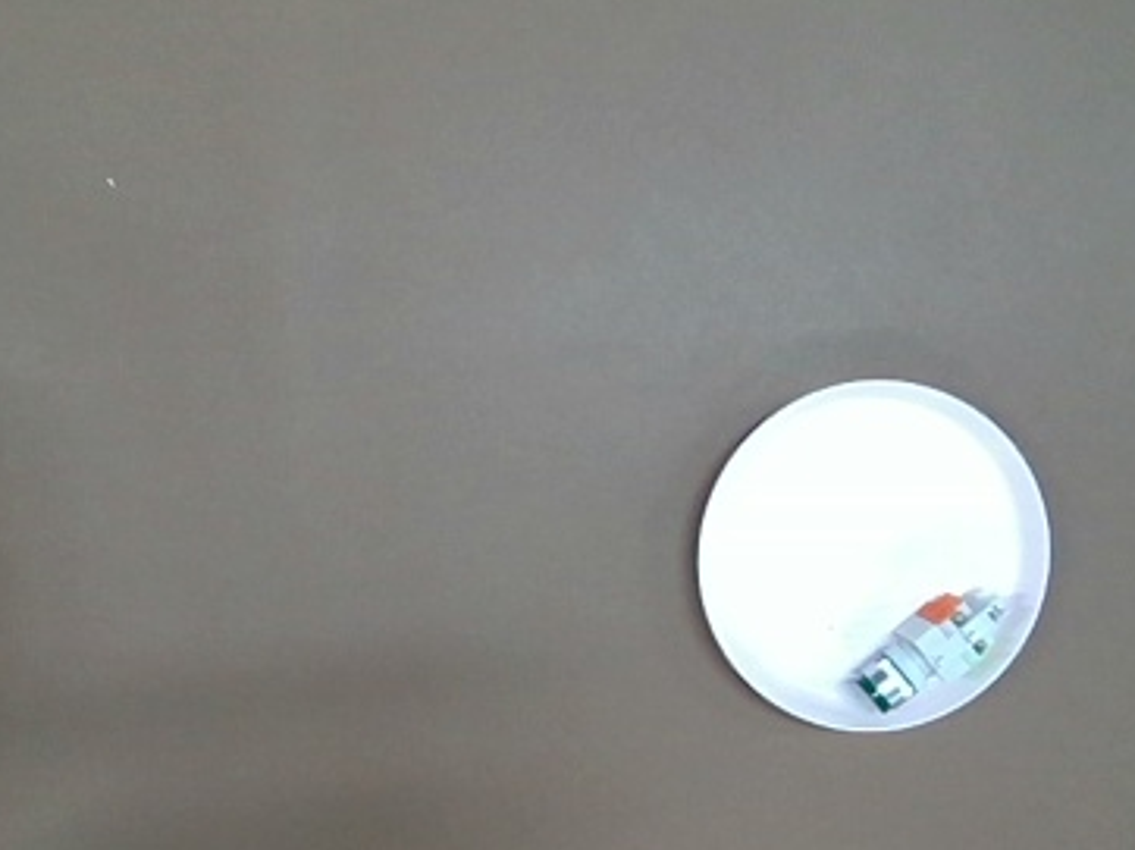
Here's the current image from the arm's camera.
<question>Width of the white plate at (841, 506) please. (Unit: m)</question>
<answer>0.186 m</answer>
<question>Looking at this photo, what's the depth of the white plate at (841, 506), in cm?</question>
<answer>64.4 cm</answer>
